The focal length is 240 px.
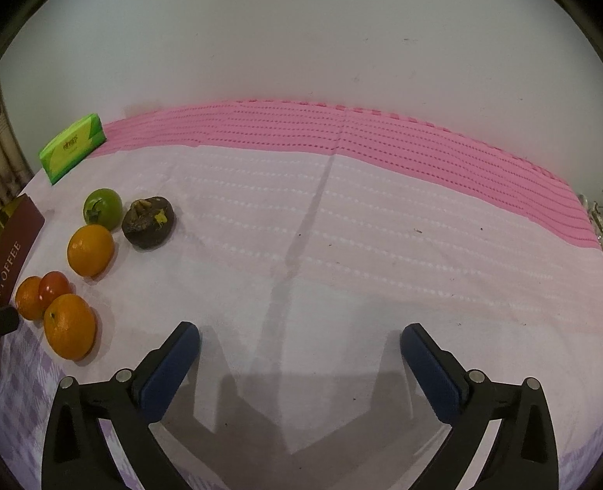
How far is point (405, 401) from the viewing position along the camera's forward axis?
88mm

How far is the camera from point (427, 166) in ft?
0.695

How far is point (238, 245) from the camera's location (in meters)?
0.146

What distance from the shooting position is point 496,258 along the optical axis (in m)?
0.142

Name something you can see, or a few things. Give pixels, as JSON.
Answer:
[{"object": "fruits", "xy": [91, 250]}]

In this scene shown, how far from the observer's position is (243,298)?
0.405 ft

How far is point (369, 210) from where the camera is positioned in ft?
0.548

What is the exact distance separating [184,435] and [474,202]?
0.279m

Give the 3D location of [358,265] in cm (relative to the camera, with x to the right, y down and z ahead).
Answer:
(3.3, 1.2, 13.7)

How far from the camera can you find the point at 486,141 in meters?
0.266

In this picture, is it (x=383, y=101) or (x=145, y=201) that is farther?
(x=383, y=101)

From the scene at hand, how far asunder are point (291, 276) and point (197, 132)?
0.236 metres

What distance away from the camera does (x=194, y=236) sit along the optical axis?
5.92 inches

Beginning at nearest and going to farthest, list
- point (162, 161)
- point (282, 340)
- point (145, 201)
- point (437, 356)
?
point (437, 356)
point (282, 340)
point (145, 201)
point (162, 161)

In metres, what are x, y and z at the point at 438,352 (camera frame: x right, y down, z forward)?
(0.052, 0.040, 0.074)

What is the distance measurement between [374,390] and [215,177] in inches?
7.61

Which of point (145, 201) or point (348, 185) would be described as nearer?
point (145, 201)

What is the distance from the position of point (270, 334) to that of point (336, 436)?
0.060m
